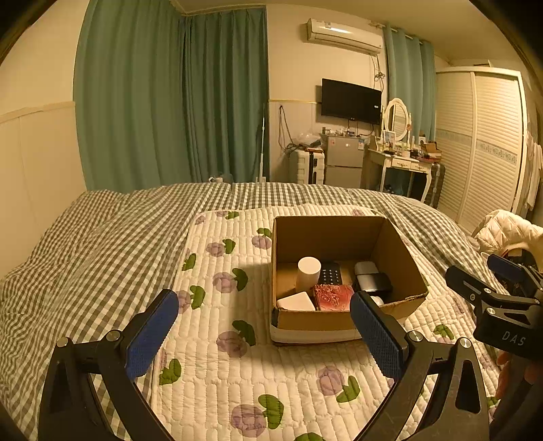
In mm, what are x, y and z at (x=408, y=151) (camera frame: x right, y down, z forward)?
(1627, -902, 1805)

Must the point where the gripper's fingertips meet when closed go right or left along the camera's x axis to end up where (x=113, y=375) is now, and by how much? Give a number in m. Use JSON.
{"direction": "left", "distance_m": 0.045}

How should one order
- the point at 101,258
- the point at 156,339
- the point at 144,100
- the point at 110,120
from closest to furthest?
the point at 156,339
the point at 101,258
the point at 110,120
the point at 144,100

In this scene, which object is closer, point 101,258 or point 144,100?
point 101,258

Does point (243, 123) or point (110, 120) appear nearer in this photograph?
point (110, 120)

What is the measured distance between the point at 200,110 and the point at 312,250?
2.235 m

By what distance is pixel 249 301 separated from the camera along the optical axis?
1.078ft

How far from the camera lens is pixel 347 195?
25.96 inches

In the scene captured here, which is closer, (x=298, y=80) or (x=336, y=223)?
(x=336, y=223)

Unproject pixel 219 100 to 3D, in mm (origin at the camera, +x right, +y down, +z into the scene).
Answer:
(-479, -1434, 1912)

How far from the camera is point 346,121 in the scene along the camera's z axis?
1956 mm

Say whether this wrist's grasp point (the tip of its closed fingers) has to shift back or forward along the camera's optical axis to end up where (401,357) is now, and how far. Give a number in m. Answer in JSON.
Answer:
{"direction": "back", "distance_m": 0.078}

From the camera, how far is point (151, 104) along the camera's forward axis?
122.5 centimetres

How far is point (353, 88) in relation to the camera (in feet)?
5.642

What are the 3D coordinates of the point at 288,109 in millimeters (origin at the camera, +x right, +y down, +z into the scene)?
(264, -1308, 1945)

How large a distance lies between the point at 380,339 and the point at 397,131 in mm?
2688

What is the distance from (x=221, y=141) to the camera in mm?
2137

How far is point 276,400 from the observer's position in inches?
7.68

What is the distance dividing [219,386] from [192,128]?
2.363 meters

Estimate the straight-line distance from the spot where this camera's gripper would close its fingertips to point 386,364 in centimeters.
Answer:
8.8

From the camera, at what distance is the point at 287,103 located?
1914 millimetres

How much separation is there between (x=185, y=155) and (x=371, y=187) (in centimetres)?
211.9

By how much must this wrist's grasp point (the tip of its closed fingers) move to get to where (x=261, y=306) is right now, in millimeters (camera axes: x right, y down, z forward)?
(-3, 85, 193)

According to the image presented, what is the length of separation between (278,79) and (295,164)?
0.990 metres

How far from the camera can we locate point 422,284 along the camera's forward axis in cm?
22.3

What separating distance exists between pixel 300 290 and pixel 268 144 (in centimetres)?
209.5

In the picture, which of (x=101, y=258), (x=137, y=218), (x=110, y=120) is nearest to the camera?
(x=101, y=258)
